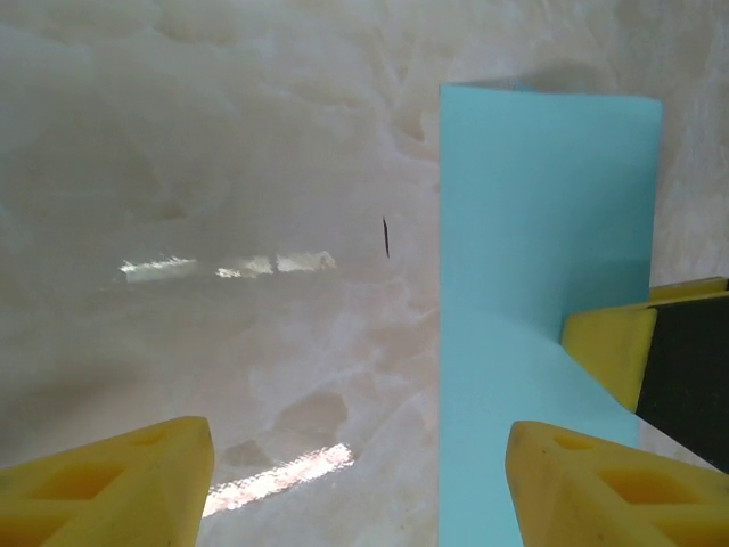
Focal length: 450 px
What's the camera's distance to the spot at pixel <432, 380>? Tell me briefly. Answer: Close to 6.6 in.
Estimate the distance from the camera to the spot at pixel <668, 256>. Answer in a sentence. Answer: Its depth is about 10.9 in.
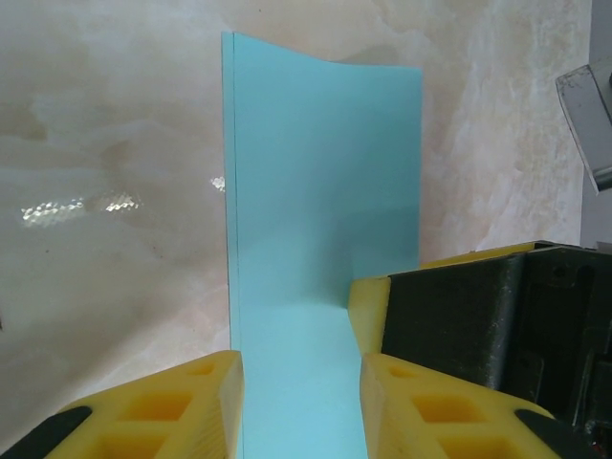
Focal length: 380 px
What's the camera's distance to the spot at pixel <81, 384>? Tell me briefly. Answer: Close to 3.7 in.
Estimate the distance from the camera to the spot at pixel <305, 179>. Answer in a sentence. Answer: Its depth is about 5.5 in.
